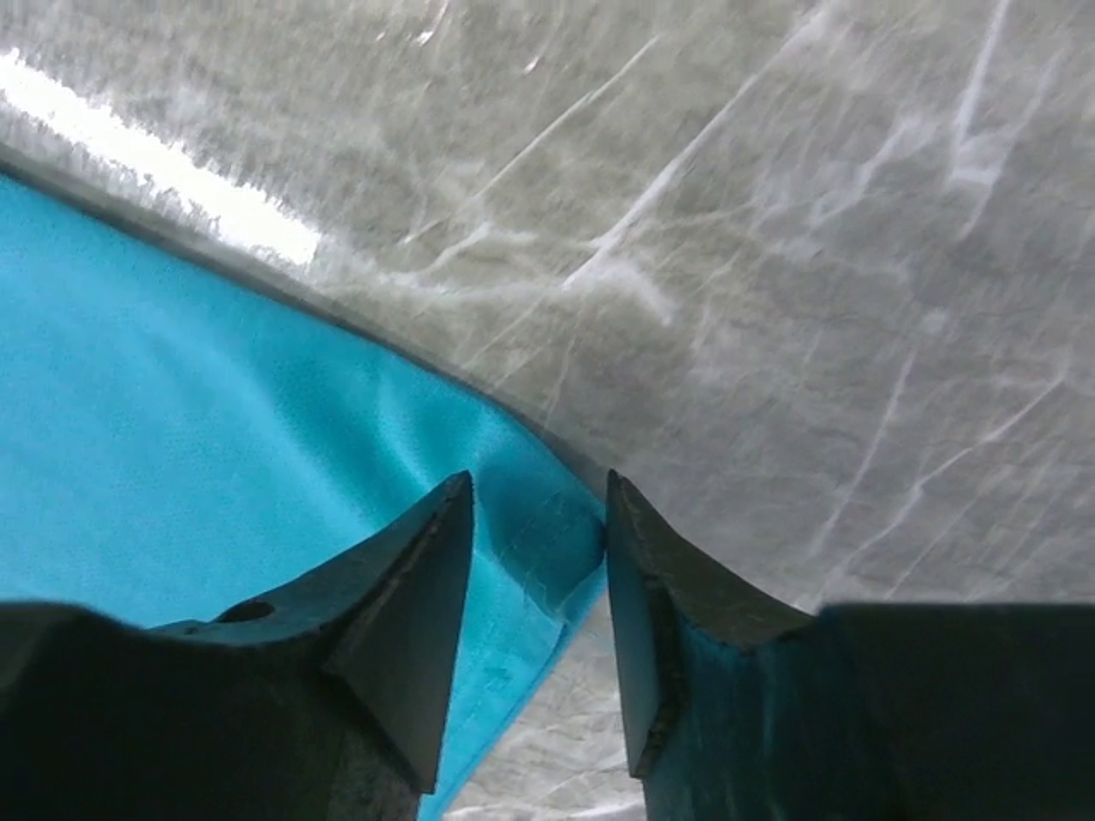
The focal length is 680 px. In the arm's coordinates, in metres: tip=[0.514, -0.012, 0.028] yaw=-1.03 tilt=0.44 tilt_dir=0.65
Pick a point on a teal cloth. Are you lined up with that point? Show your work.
Teal cloth: pixel (207, 440)
Where the gripper would land: (539, 471)
Gap right in the image ~ -0.081 m
Gap up in the image ~ 0.003 m
Image right, in the arm's axes = (cos(yaw), sin(yaw)) = (cos(-1.03), sin(-1.03)) = (0.515, -0.857)
Image up, in the arm's axes = (-sin(yaw), cos(yaw)) = (0.857, 0.515)
Move = gap right * image right + gap up * image up = -0.081 * (0.515, -0.857) + 0.003 * (0.857, 0.515) = (-0.039, 0.071) m
New position = tip + move = (0.514, -0.012) + (-0.039, 0.071) = (0.475, 0.059) m
Length of the move = sqrt((-0.039)**2 + 0.071**2) = 0.081 m
Lined up (within 0.02 m)? 0.081 >= 0.02, so no
